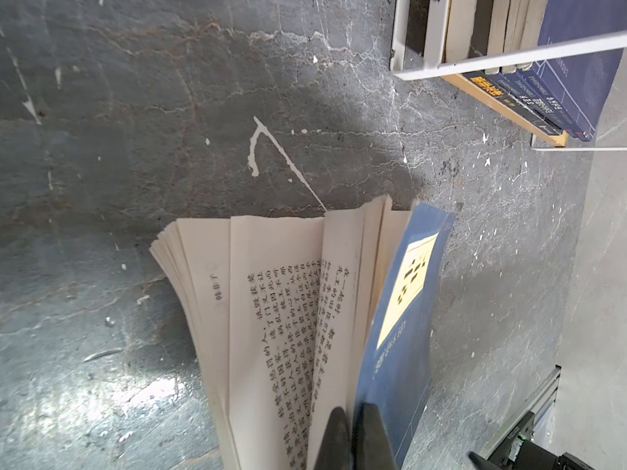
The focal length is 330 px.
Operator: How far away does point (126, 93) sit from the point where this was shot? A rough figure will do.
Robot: 13 cm
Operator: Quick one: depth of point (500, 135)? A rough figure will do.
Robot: 33 cm
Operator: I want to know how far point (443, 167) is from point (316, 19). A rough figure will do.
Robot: 15 cm
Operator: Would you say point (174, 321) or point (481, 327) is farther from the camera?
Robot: point (481, 327)
